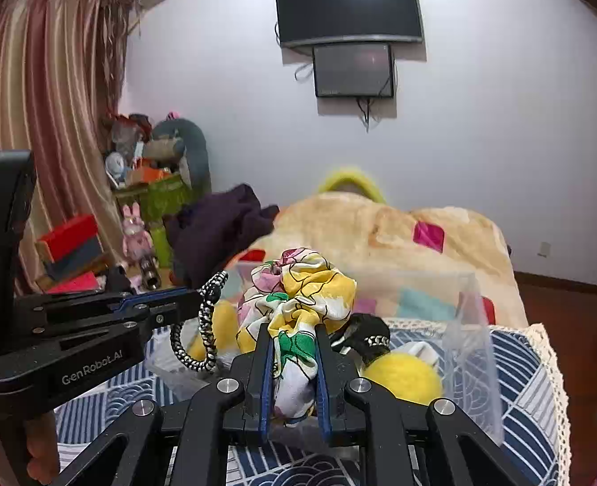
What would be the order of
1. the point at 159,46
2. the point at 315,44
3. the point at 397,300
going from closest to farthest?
the point at 397,300 → the point at 315,44 → the point at 159,46

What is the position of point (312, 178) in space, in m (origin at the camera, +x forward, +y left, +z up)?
(1.533, -0.077, 0.363)

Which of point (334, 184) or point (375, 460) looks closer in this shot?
point (375, 460)

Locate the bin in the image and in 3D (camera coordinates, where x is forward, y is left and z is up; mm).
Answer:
(471,328), at (190, -146, -68)

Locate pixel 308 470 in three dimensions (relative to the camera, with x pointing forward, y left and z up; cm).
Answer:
(15.1, -0.9, -16.6)

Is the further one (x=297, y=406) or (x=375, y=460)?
(x=297, y=406)

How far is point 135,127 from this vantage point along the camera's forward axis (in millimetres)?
1534

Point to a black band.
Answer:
[369, 332]

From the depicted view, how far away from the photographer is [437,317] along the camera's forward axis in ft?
0.821

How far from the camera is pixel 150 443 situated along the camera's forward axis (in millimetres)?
49

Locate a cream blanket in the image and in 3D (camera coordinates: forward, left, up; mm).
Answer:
(386, 230), at (672, -223, 35)

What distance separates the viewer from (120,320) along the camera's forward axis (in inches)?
4.37

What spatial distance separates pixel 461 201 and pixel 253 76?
1.331 meters

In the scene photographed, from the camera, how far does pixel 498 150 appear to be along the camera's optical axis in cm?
108.9

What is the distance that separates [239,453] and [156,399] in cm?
11.3

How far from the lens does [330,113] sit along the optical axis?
1336mm

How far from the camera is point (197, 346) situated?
20.4 cm

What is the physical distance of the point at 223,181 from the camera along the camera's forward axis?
5.654 ft

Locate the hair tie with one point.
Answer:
(204, 328)

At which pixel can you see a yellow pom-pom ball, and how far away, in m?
[404, 372], 0.117 m

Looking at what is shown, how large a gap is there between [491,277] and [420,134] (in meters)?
0.948

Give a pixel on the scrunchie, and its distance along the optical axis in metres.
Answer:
(297, 292), 0.134 metres

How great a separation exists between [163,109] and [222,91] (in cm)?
51.8
